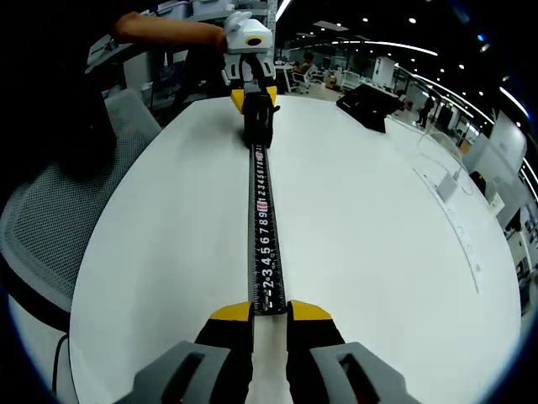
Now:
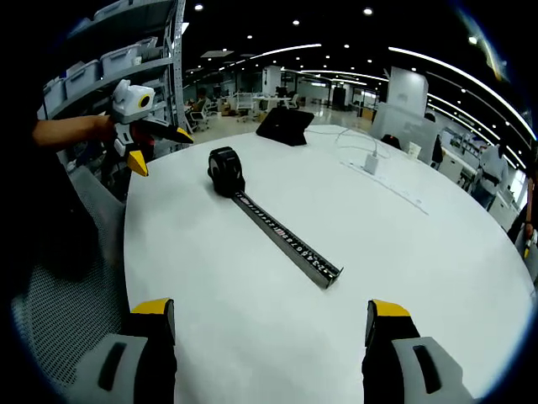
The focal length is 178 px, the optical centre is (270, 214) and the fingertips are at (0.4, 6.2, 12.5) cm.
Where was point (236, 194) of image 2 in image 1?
[257, 146]
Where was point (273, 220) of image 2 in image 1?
[268, 189]
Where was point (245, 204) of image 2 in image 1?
[255, 159]
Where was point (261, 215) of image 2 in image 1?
[262, 177]
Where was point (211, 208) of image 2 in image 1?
[225, 153]
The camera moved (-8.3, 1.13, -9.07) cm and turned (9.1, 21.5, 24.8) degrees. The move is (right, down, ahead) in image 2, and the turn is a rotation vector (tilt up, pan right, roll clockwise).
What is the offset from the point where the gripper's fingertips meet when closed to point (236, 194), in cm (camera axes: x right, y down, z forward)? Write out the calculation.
Same point in image 1: (257, 146)
Lens distortion: small
With the camera's turn undone = (257, 146) rotated by (-9.1, -21.5, -24.8) degrees = (164, 197)
Shift in x = 164 - 236 = -72 px
Pixels from centre = 164 - 270 = -106 px
Depth = (focal length * move right - pixels from centre * move ahead) / shift = (178 * (-8.3) - (-106) * (-9.07)) / (-72) = (-1477.4 - 961.42) / (-72) = -2438.82 / (-72) = 33.9 cm
Right of the camera: about -6.6 cm
Down from the camera: about -4.0 cm
From the fingertips = (right, down, depth) - fingertips = (-6.6, -4.0, 33.9) - (0.4, 6.2, 12.5) = (-7.0, -10.2, 21.4) cm
If I closed now, would that point be between the fingertips? no
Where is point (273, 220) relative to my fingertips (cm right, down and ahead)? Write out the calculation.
Same point in image 1: (268, 189)
Lens distortion: small
With the camera's turn undone = (268, 189) rotated by (-9.1, -21.5, -24.8) degrees = (195, 235)
Shift in x = 195 - 273 = -78 px
Pixels from centre = 195 - 270 = -75 px
Depth = (focal length * move right - pixels from centre * move ahead) / shift = (178 * (-8.3) - (-75) * (-9.07)) / (-78) = (-1477.4 - 680.25) / (-78) = -2157.65 / (-78) = 27.7 cm
Right of the camera = (x - centre x) * depth / focal length = (273 - 270) * 27.7 / 178 = 0.5 cm
Down from the camera = (y - centre y) * depth / focal length = (220 - 214) * 27.7 / 178 = 0.9 cm
From the fingertips = (right, down, depth) - fingertips = (0.5, 0.9, 27.7) - (0.4, 6.2, 12.5) = (0.1, -5.3, 15.2) cm
If I closed now, would that point be between the fingertips? no
